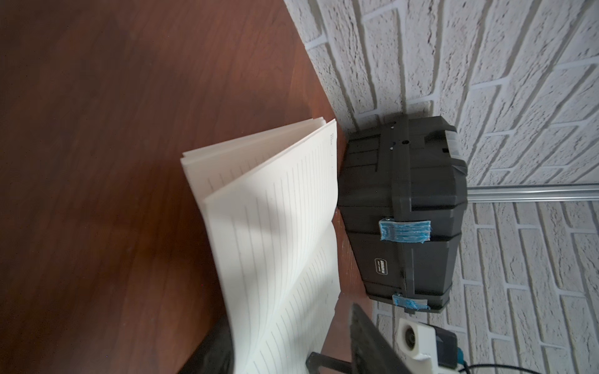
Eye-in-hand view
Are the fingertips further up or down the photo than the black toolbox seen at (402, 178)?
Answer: Down
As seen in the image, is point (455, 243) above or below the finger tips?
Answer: Above
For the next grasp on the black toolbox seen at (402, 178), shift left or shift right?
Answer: Right
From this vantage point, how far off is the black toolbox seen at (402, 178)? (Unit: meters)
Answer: 0.292 meters
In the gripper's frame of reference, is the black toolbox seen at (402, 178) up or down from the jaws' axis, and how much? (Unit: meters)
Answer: Down by 0.027 meters
